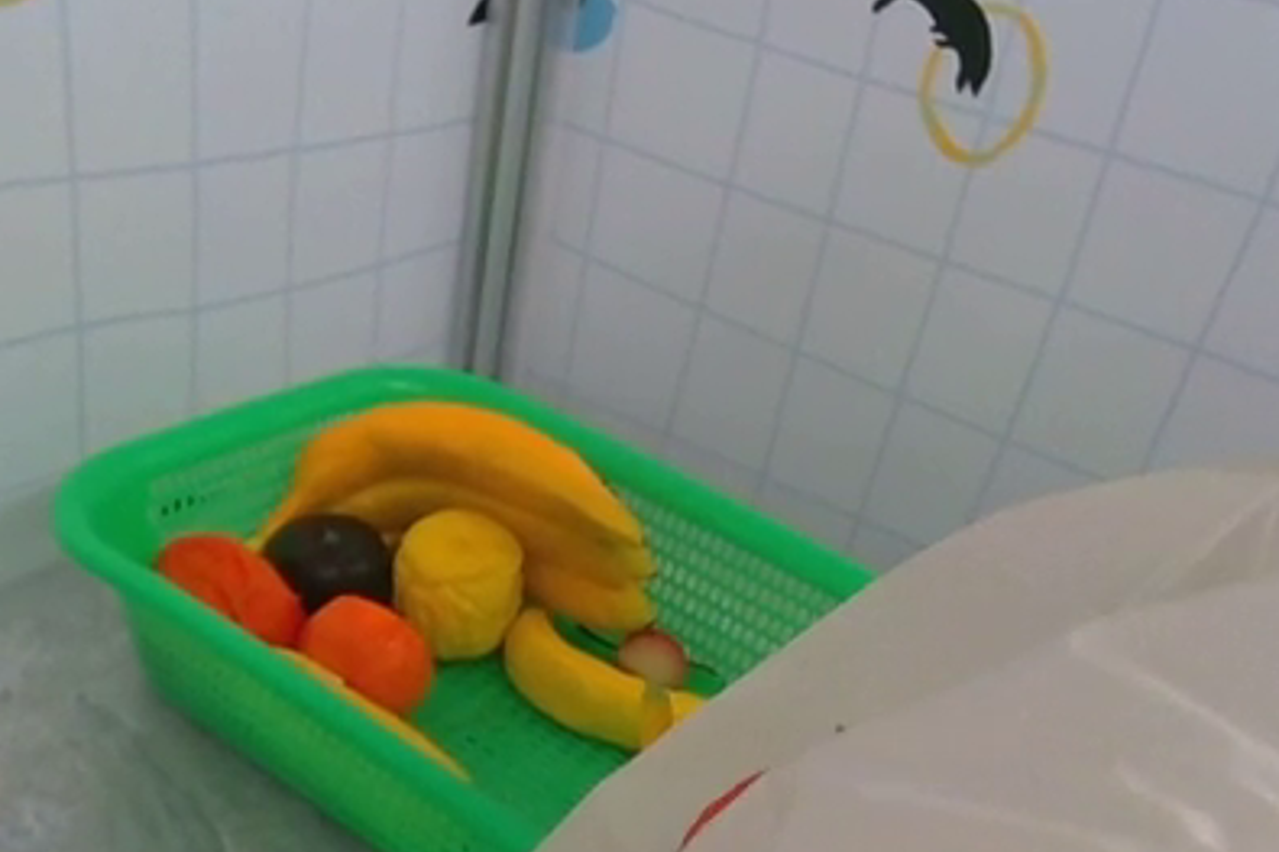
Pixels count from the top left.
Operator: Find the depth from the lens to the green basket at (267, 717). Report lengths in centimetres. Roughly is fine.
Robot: 51 cm
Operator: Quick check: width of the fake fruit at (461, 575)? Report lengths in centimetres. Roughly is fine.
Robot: 6 cm
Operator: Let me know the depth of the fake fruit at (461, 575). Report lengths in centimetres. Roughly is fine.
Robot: 61 cm
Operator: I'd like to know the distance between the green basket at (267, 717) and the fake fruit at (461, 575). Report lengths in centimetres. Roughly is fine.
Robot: 13 cm
